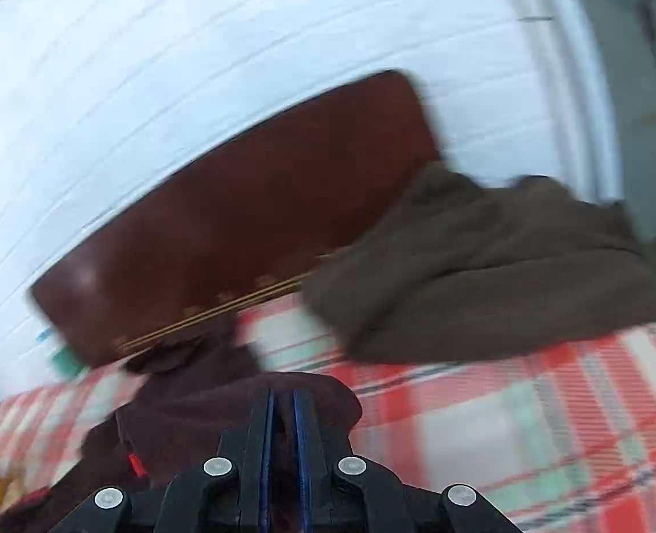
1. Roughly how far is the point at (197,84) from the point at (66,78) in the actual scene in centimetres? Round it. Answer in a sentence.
The point at (197,84) and the point at (66,78) are 25 cm apart.
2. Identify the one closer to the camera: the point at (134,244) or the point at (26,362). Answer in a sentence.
Of the point at (134,244) and the point at (26,362), the camera is closer to the point at (134,244).
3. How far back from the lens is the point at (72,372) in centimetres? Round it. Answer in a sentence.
The point at (72,372) appears at a camera distance of 69 cm.
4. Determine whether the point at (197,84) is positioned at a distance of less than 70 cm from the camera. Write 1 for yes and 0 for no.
1
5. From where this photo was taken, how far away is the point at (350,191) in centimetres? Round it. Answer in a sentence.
Looking through the camera, the point at (350,191) is about 51 cm away.
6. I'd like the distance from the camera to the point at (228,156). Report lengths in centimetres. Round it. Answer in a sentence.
From the viewpoint of this photo, the point at (228,156) is 48 cm away.
